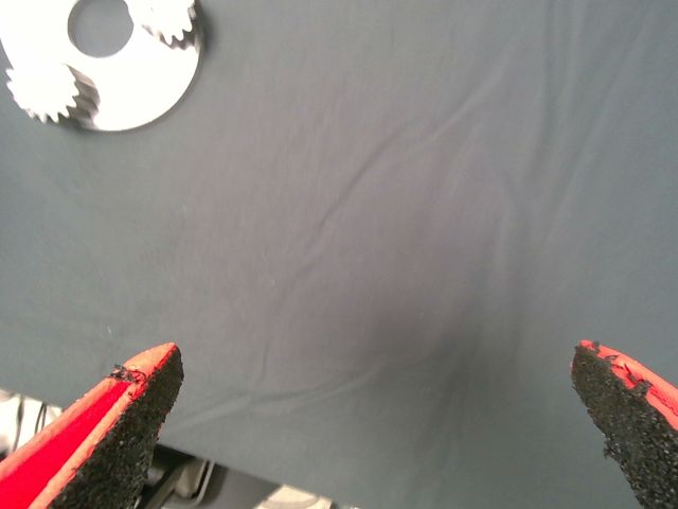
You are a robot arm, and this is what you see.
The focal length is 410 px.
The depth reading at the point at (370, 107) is 305 mm.
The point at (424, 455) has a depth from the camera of 336 mm.
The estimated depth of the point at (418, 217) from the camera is 315 mm.
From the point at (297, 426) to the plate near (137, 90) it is 289 mm.
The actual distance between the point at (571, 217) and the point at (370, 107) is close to 178 mm.
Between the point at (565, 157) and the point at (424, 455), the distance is 264 mm.
